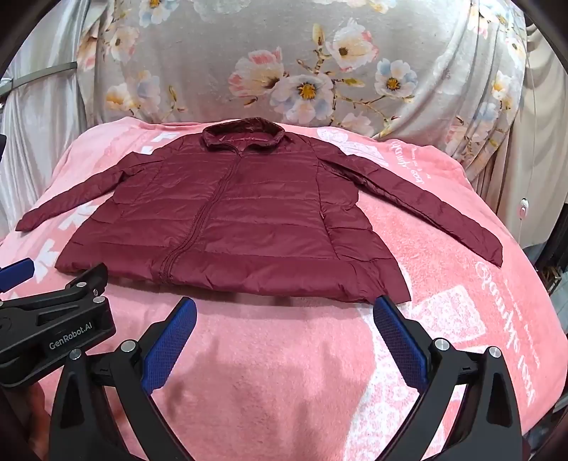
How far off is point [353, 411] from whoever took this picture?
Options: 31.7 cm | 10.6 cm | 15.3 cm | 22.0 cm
15.3 cm

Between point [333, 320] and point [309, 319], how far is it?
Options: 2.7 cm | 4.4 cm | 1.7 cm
2.7 cm

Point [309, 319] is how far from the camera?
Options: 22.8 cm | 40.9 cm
22.8 cm

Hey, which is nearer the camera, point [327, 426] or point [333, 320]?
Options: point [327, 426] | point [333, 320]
point [327, 426]

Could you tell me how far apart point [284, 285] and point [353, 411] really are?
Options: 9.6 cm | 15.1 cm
15.1 cm

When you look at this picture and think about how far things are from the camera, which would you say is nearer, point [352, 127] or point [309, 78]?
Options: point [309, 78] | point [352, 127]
point [309, 78]

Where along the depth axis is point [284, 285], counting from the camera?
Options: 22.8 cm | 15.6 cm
22.8 cm

